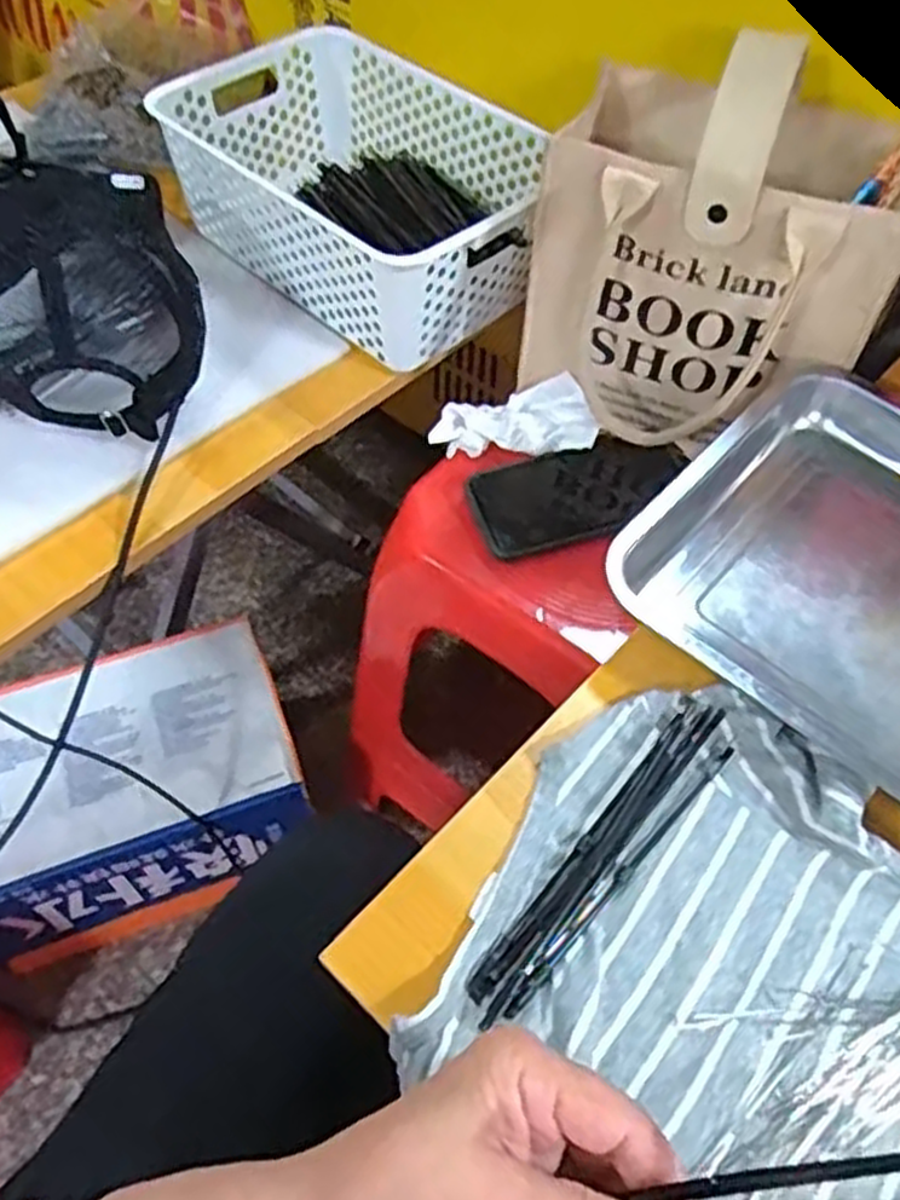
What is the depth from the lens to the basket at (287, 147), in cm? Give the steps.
Edge pixels: (171, 81), (517, 303)
True span parallel to the image plane ≈ 33.7 cm
Span in the image = √((517 - 171)² + (303 - 81)²) = 411 px
Focal length ≈ 900 px
Depth = focal length × true span / span in the image = 900 × 33.7 / 411 = 73.8 cm
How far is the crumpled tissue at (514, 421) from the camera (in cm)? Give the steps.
Edge pixels: (428, 443), (587, 402)
True span parallel to the image plane ≈ 12.6 cm
Span in the image = √((587 - 428)² + (443 - 402)²) = 164 px
Depth = focal length × true span / span in the image = 900 × 12.6 / 164 = 69.1 cm
